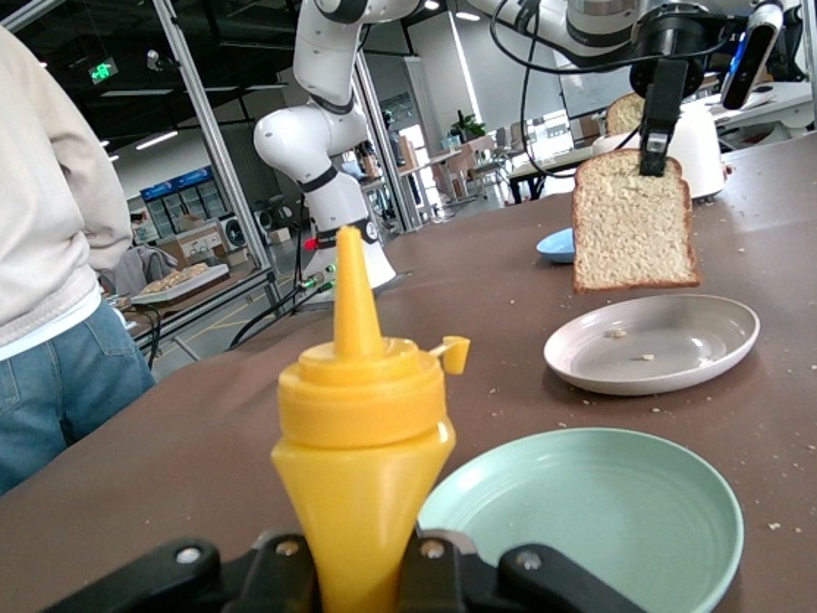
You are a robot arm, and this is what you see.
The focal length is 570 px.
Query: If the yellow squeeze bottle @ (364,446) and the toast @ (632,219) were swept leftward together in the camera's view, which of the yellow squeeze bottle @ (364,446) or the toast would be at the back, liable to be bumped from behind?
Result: The toast.
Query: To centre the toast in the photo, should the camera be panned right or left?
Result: Right.
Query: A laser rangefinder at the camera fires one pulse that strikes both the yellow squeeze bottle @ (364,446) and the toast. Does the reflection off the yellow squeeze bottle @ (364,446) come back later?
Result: No.
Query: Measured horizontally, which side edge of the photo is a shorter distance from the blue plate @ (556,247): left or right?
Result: Right.
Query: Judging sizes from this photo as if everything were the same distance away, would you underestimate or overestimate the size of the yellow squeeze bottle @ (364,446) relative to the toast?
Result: Overestimate.
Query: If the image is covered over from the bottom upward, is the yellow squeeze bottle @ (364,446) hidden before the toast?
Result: Yes.
